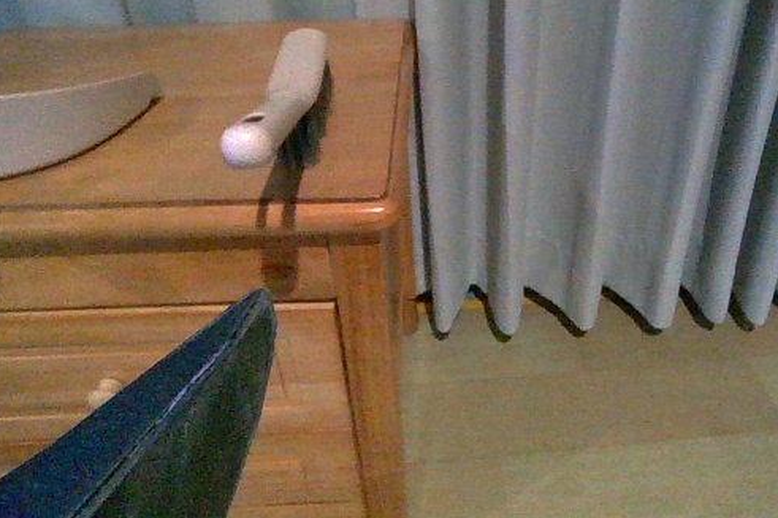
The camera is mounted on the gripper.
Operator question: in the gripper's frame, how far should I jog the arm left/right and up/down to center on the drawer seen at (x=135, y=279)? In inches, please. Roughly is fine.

left: 10 inches and down: 9 inches

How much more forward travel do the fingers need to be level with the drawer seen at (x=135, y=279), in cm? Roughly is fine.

28 centimeters

